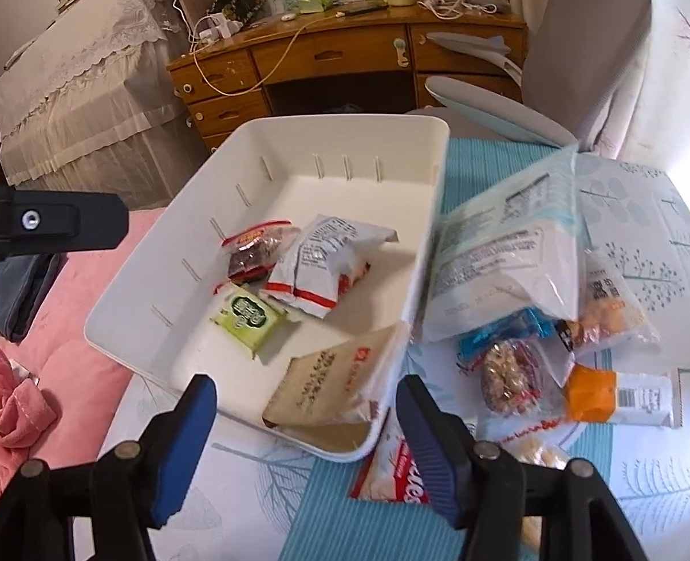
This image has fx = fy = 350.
Q1. camera to point (433, 461) distance pls
Use a full sentence.
A1. The estimated depth of point (433, 461) from the camera is 8.1 centimetres.

Q2. How far away does point (269, 5) sit from the point where this was shot? Use a full sentence.
A2. In camera coordinates, point (269, 5) has a depth of 114.9 centimetres.

Q3. Which has the larger distance to the camera, point (197, 201) or point (302, 112)? Use a full sentence.
A3. Given point (197, 201) and point (302, 112), the farther one from the lens is point (302, 112).

Q4. What's the depth of point (156, 252) in this frame? Use a full sentence.
A4. From the viewpoint of this photo, point (156, 252) is 29.3 centimetres away.

Q5. Which object lies further away from the lens, point (421, 125) or point (528, 31)? Use a full sentence.
A5. Of point (421, 125) and point (528, 31), the one farther from the camera is point (528, 31).

Q6. Length of the straight line joining point (156, 252) and point (197, 201)? Use a full sentence.
A6. The estimated distance from point (197, 201) to point (156, 252) is 7.3 centimetres.

